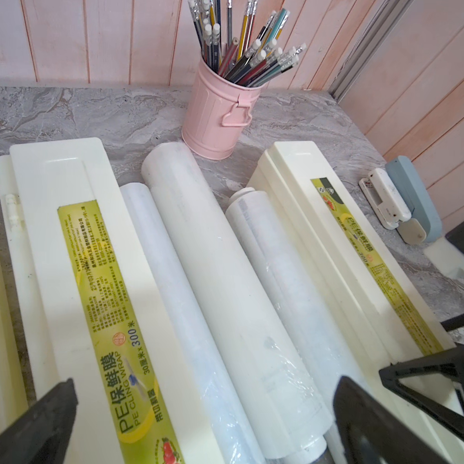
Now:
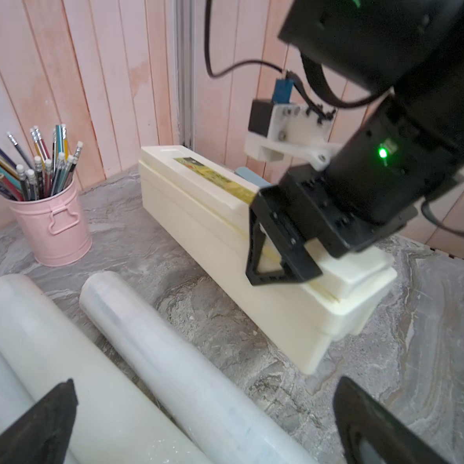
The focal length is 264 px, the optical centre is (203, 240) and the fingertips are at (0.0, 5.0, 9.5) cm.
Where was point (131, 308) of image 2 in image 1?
[278, 242]
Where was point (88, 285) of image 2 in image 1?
[241, 197]
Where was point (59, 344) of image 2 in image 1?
[222, 239]
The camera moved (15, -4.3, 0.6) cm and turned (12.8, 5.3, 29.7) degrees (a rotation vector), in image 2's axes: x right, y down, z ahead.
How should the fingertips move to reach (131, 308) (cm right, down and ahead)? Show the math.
In image 1: (278, 242)
Lens distortion: small
Without the rotation = (278, 242) rotated by (-12.8, -5.3, -29.7) degrees = (260, 267)
Shift in x = 260 - 131 = 129 px
Pixels from centre = 260 - 203 = 57 px
Depth = (focal length * move right - pixels from centre * move ahead) / shift = (264 * 15 - 57 * 0.6) / 129 = (3960 - 34.2) / 129 = 3925.8 / 129 = 30.4 cm
Right of the camera: about -8.3 cm
Down from the camera: about 7.4 cm
From the fingertips = (right, down, depth) - fingertips = (-8.3, 7.4, 30.4) - (0.0, 5.0, 9.5) = (-8.3, 2.4, 20.9) cm
Is that point where the fingertips would close? no
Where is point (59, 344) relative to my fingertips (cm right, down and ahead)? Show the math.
In image 1: (222, 239)
Lens distortion: small
Without the rotation = (222, 239) rotated by (-12.8, -5.3, -29.7) degrees = (211, 293)
Shift in x = 211 - 59 = 152 px
Pixels from centre = 211 - 203 = 8 px
Depth = (focal length * move right - pixels from centre * move ahead) / shift = (264 * 15 - 8 * 0.6) / 152 = (3960 - 4.8) / 152 = 3955.2 / 152 = 26.0 cm
Right of the camera: about -14.1 cm
Down from the camera: about 9.6 cm
From the fingertips = (right, down, depth) - fingertips = (-14.1, 9.6, 26.0) - (0.0, 5.0, 9.5) = (-14.1, 4.6, 16.5) cm
Is that point where the fingertips would close? no
